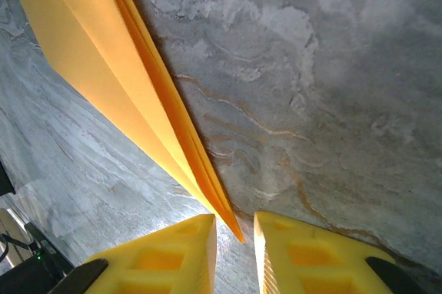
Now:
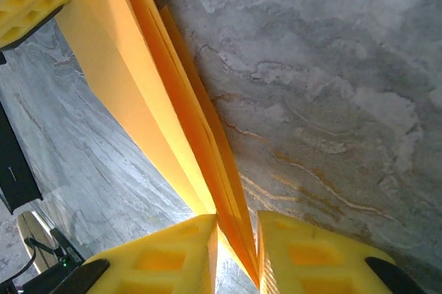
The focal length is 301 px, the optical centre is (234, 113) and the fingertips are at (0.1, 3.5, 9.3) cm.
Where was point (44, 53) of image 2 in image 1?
[1, 29]
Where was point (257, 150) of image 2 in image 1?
[190, 92]
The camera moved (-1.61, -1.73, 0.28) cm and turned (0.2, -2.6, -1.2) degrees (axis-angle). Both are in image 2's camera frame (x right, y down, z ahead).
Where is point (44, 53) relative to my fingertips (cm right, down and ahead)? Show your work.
Match in image 1: (1, 29)
Lens distortion: small
Without the rotation = (1, 29) rotated by (-0.2, 2.6, 1.2) degrees = (24, 28)
Shift in y = 28 - 53 = -25 px
Pixels from centre = 28 - 113 = -85 px
Depth = (focal length * move down - pixels from centre * move ahead) / shift = (301 * (-1.73) - (-85) * 0.28) / (-25) = (-520.73 - (-23.8)) / (-25) = -496.93 / (-25) = 19.9 cm
Right of the camera = (x - centre x) * depth / focal length = (44 - 234) * 19.9 / 301 = -12.6 cm
Down from the camera = (y - centre y) * depth / focal length = (53 - 113) * 19.9 / 301 = -4.0 cm
Offset = (right, down, depth) - fingertips = (-12.6, -4.0, 19.9) - (0.1, 3.5, 9.3) = (-12.7, -7.5, 10.6) cm
If I closed now, would that point be between the fingertips? no
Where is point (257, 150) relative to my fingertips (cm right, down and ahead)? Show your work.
Match in image 1: (190, 92)
Lens distortion: small
Without the rotation = (190, 92) rotated by (-0.2, 2.6, 1.2) degrees = (204, 92)
Shift in y = 92 - 150 = -58 px
Pixels from centre = 92 - 113 = -21 px
Depth = (focal length * move down - pixels from centre * move ahead) / shift = (301 * (-1.73) - (-21) * 0.28) / (-58) = (-520.73 - (-5.88)) / (-58) = -514.85 / (-58) = 8.9 cm
Right of the camera = (x - centre x) * depth / focal length = (257 - 234) * 8.9 / 301 = 0.7 cm
Down from the camera = (y - centre y) * depth / focal length = (150 - 113) * 8.9 / 301 = 1.1 cm
Offset = (right, down, depth) - fingertips = (0.7, 1.1, 8.9) - (0.1, 3.5, 9.3) = (0.6, -2.4, -0.4) cm
If I closed now, would that point be between the fingertips? no
